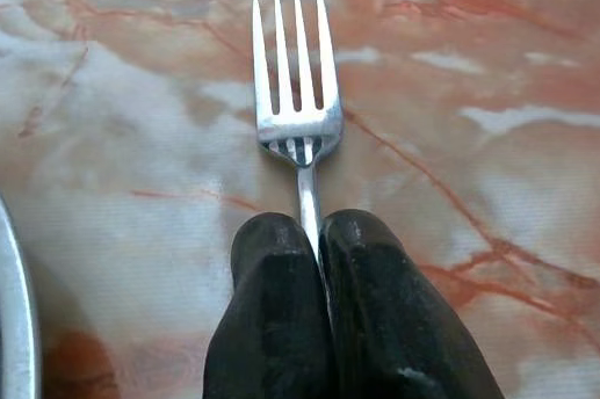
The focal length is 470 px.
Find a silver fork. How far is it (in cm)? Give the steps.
Location: (306, 135)
Edge pixels: (258, 128), (341, 120)
Apparent size = √((341 - 258)² + (128 - 120)²) = 83 px
Actual size ≈ 2.1 cm
Depth = focal length × actual size / apparent size = 470 × 2.1 / 83 = 11.9 cm
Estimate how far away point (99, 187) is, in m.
0.122
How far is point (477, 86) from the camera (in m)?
0.150
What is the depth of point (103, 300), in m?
0.103
